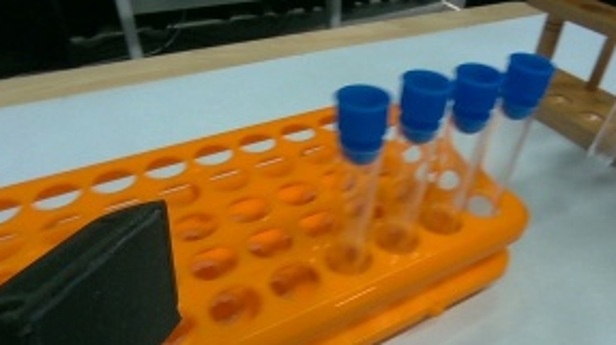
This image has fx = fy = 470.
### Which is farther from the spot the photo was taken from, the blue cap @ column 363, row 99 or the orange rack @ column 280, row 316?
The orange rack is more distant.

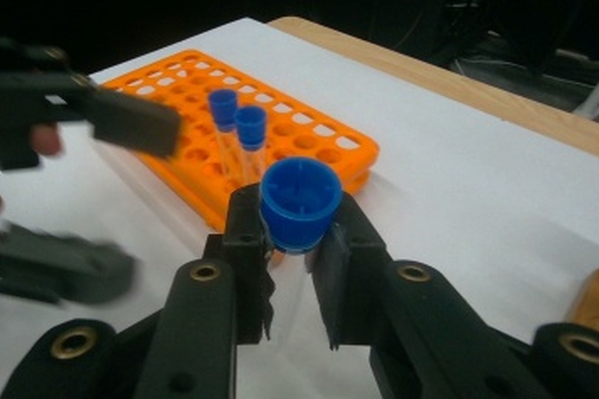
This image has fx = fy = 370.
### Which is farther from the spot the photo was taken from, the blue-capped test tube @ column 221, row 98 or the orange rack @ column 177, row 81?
The orange rack is more distant.

